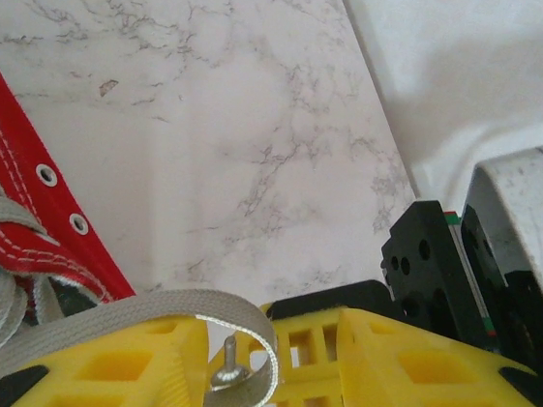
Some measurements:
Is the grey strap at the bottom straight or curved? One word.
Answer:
Curved
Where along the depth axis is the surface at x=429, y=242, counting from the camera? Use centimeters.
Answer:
11.7 cm
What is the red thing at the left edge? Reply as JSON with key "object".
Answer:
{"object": "red fabric with metal eyelets and white stitching"}
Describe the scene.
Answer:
A yellow gripper is at the bottom of the view, with a flat grey lace looping over it. On the left is red fabric with metal eyelets and white stitching, resting on a pale marble-patterned surface. Black and metallic hardware is visible on the right.
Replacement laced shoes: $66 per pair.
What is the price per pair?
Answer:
The price is $66 per pair.
